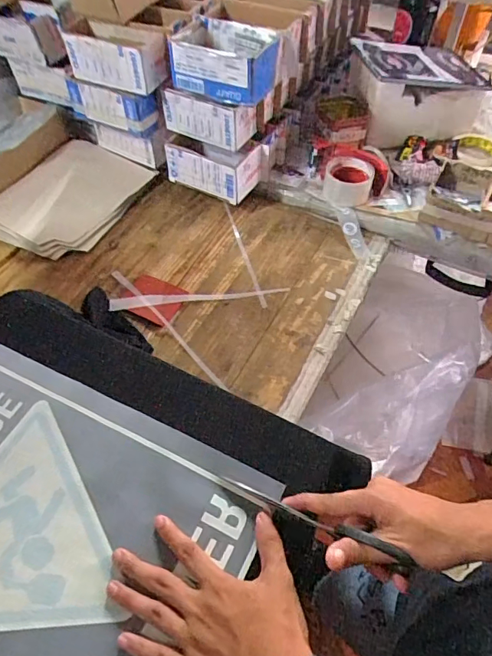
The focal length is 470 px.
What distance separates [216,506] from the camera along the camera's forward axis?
1.463ft

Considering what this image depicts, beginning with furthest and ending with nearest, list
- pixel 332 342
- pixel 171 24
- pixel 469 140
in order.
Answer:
pixel 469 140
pixel 171 24
pixel 332 342

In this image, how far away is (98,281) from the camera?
31.18 inches

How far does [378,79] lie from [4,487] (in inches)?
33.17

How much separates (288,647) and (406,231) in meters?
0.67

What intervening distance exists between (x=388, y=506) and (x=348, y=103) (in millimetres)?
776

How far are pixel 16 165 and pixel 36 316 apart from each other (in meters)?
0.49

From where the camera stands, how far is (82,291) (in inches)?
31.10

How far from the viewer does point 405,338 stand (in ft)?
3.62

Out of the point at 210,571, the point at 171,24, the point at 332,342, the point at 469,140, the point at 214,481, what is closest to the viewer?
the point at 210,571

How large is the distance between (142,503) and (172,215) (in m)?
0.58

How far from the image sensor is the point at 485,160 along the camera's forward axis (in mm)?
909

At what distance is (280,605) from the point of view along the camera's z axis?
0.37 metres

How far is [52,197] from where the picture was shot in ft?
2.85

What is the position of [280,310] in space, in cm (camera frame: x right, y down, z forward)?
(5.4, -2.8, 74.9)

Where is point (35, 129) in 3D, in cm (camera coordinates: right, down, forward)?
(-41.7, -39.3, 93.1)

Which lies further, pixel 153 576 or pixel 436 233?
pixel 436 233

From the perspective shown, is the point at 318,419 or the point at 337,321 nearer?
the point at 337,321

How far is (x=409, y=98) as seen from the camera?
0.88m

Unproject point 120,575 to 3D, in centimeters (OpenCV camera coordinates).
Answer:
(-10.9, 21.5, 40.8)

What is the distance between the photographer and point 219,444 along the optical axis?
0.50 m

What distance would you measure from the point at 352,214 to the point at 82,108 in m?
0.54
